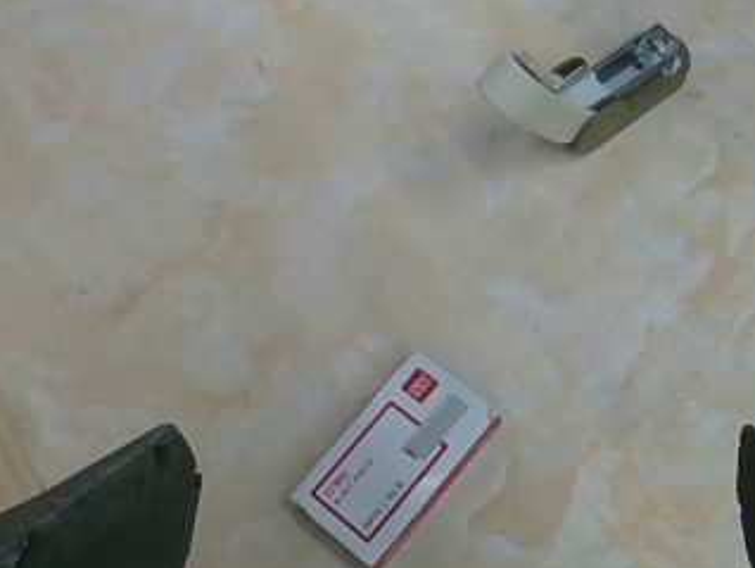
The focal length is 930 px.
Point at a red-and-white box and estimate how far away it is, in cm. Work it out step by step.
Pixel: (426, 426)
Edge pixels: (333, 535), (462, 382)
Size in pixels = √((462 − 333)² + (535 − 382)²) = 200 px
True size ≈ 6.7 cm
Distance = focal length × true size ÷ size in pixels = 930 × 6.7 ÷ 200 = 31.2 cm
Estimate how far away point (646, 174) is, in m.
0.36
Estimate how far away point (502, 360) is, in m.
0.34
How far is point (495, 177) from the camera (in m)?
0.36
